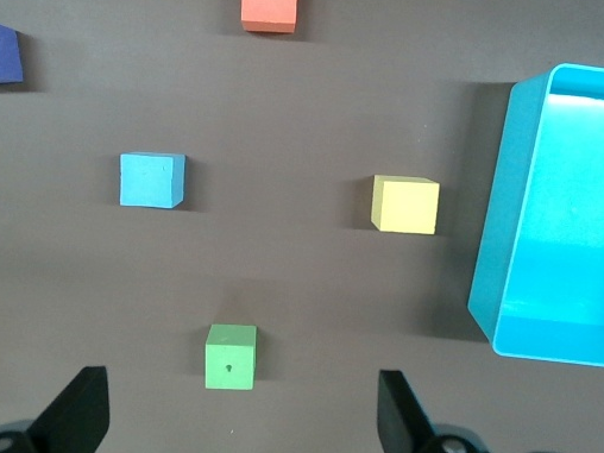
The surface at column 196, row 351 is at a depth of 24.9 inches.
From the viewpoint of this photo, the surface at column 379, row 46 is 21.8 inches away.
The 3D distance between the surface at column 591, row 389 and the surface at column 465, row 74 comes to 18.5 inches.
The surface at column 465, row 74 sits 22.3 inches from the camera.
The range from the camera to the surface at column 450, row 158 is 23.1 inches.
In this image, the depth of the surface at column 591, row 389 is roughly 26.2 inches.
